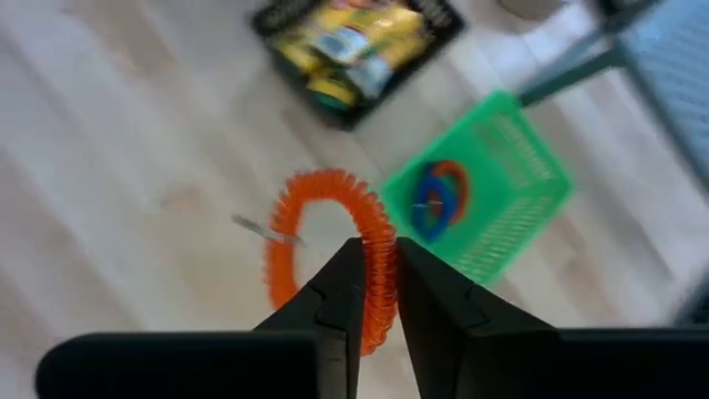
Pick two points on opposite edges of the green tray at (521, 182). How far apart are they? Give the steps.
Actual size ≈ 12.1 cm
Edges: (436, 141), (525, 247)
Size in pixels = √((525 - 436)² + (247 - 141)²) = 138 px
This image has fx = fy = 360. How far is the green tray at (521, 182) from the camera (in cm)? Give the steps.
Distance from the camera = focal length · actual size / size in pixels = 360 · 12.1 / 138 = 31.6 cm
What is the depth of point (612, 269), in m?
0.38
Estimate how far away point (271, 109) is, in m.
0.30
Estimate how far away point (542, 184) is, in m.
0.33
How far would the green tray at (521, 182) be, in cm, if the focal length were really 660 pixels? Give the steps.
Distance from the camera = focal length · actual size / size in pixels = 660 · 12.1 / 138 = 57.9 cm
